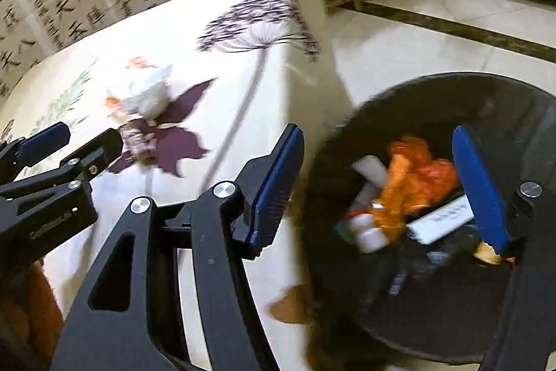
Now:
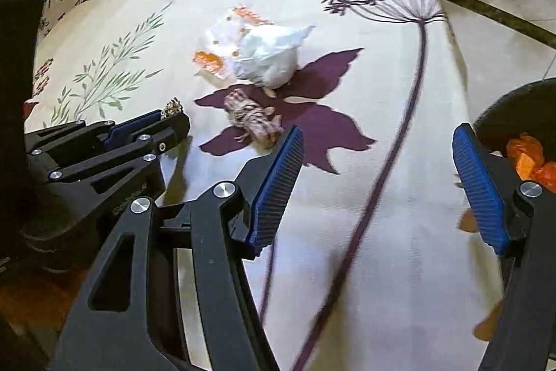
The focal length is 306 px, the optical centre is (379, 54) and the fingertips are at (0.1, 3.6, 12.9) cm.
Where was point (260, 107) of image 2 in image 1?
[141, 133]
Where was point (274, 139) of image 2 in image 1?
[146, 156]
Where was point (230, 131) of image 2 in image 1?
[125, 155]
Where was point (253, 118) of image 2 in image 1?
[133, 142]
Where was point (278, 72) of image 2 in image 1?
[150, 105]
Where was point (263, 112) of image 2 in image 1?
[142, 137]
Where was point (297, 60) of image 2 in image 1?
[169, 93]
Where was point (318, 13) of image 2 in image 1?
[191, 53]
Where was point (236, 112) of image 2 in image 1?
[125, 139]
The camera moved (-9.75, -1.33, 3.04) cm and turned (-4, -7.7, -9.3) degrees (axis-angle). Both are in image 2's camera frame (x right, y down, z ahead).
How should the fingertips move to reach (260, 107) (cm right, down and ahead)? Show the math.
Match in image 1: (141, 133)
Lens distortion: too large to triangulate
Depth by eye: about 18.1 cm
Right of the camera: about -7.5 cm
Down from the camera: about 3.3 cm
From the fingertips = (right, down, depth) - fingertips = (-7.5, 3.3, 18.1) - (0.1, 3.6, 12.9) = (-7.6, -0.3, 5.2) cm
Between the fingers? no
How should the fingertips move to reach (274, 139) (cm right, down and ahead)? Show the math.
Match in image 1: (146, 156)
Lens distortion: too large to triangulate
Depth by eye: about 16.8 cm
Right of the camera: about -6.2 cm
Down from the camera: about 5.0 cm
From the fingertips = (right, down, depth) - fingertips = (-6.2, 5.0, 16.8) - (0.1, 3.6, 12.9) = (-6.3, 1.4, 3.9) cm
Between the fingers? no
